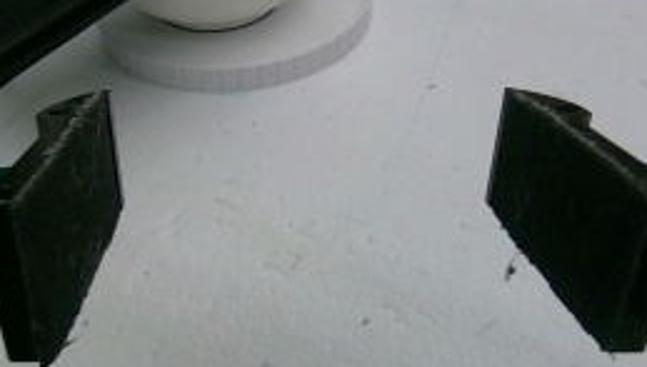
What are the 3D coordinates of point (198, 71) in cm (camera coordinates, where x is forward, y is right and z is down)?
(27.1, -6.4, -5.8)

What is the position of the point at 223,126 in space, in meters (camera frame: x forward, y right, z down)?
(0.261, -0.049, -0.028)

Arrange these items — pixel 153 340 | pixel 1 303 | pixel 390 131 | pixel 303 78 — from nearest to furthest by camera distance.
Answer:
pixel 1 303, pixel 153 340, pixel 390 131, pixel 303 78

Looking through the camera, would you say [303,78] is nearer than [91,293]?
No

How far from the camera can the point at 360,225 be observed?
223 millimetres

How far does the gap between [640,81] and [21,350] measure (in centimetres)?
30.4

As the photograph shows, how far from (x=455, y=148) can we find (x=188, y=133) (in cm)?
12.5

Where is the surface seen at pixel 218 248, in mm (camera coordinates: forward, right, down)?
(213, -42, 26)

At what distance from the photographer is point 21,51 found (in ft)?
0.626

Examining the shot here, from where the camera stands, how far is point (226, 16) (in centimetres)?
27.1

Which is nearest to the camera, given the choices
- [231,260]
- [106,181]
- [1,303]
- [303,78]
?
[1,303]

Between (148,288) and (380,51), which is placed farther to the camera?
(380,51)

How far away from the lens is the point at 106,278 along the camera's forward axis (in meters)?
0.202

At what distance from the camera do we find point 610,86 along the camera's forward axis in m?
0.286

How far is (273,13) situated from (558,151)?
0.238 metres

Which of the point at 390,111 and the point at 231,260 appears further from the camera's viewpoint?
the point at 390,111

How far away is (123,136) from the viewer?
0.255m

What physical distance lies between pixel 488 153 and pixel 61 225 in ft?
0.674

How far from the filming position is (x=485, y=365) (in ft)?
0.611

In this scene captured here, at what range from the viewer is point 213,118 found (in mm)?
264

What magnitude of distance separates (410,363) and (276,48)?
171 millimetres

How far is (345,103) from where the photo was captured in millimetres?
274

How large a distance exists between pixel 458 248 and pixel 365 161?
2.23 inches
